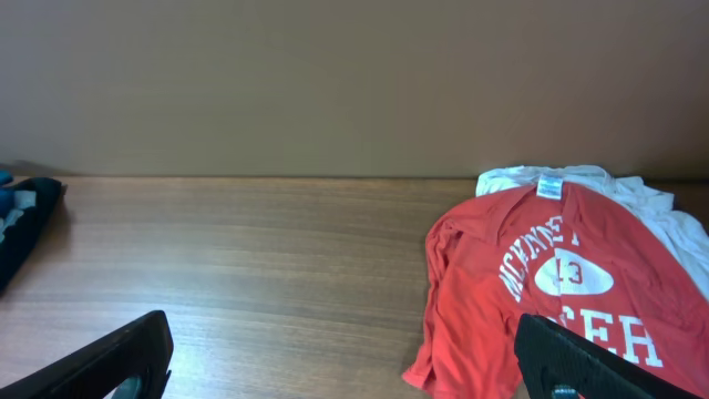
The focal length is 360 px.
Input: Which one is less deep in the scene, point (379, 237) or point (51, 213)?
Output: point (379, 237)
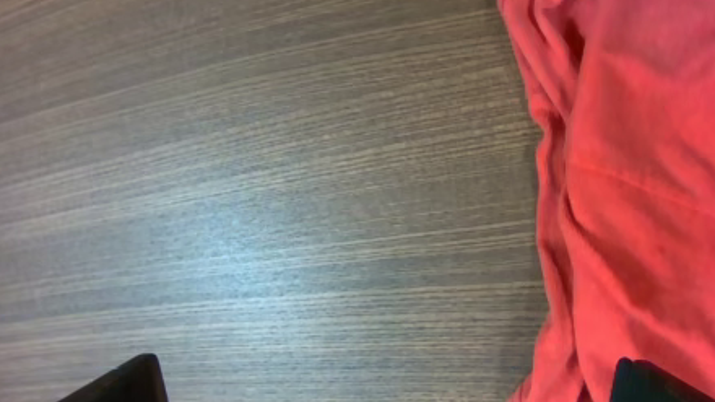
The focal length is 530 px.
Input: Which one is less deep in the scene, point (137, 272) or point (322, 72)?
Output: point (322, 72)
